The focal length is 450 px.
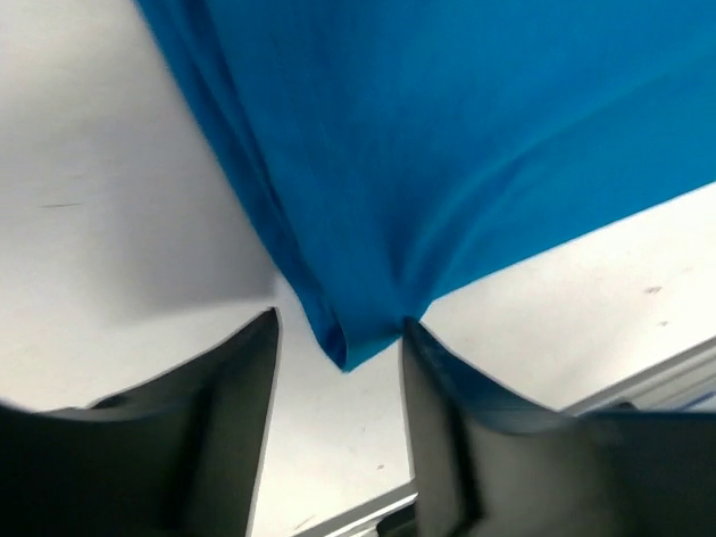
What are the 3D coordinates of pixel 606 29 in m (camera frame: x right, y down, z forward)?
(0.077, -0.074, 0.137)

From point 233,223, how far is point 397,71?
0.219 feet

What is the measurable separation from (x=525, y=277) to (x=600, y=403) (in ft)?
0.534

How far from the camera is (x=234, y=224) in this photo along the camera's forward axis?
141mm

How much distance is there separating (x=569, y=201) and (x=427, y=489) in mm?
132

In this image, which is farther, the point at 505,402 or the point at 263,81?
the point at 263,81

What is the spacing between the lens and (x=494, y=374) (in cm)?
24.0

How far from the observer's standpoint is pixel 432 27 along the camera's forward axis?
121mm

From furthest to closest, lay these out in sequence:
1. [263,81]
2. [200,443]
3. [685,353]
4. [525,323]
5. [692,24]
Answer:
[685,353], [525,323], [692,24], [263,81], [200,443]

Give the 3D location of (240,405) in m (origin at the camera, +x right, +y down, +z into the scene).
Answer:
(-0.027, 0.031, 0.101)

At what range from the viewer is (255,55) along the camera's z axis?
11.0 centimetres

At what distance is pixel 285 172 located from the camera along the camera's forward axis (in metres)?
0.128

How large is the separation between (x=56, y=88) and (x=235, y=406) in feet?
0.285

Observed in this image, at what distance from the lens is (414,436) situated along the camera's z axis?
113 millimetres

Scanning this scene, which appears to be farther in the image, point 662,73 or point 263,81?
point 662,73

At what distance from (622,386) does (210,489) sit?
299 mm

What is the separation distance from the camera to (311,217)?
13.9 cm

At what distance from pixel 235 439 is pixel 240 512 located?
0.066 feet

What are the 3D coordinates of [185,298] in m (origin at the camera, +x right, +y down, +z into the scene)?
(-0.059, 0.010, 0.151)

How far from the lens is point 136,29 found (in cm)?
10.4

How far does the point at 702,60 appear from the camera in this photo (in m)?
0.154

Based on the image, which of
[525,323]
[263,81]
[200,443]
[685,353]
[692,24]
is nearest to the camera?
[200,443]

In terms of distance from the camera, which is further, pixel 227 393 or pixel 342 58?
pixel 342 58
